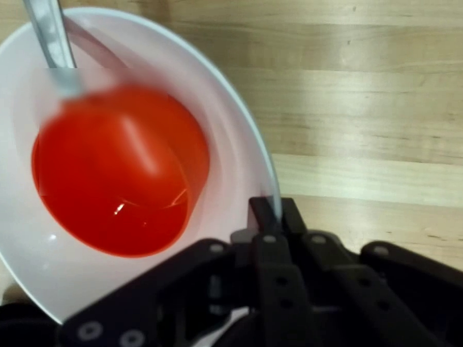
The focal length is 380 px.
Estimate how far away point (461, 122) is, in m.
0.224
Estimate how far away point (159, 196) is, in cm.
23.7
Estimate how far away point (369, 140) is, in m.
0.234
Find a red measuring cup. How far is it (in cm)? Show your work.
Position in the image: (118, 175)
Endpoints: (83, 242), (153, 87)
Size in pixels = √((153 − 83)² + (242 − 87)²) = 170 px
Actual size ≈ 10.0 cm
Distance = focal length × actual size / size in pixels = 380 × 10.0 / 170 = 22.4 cm
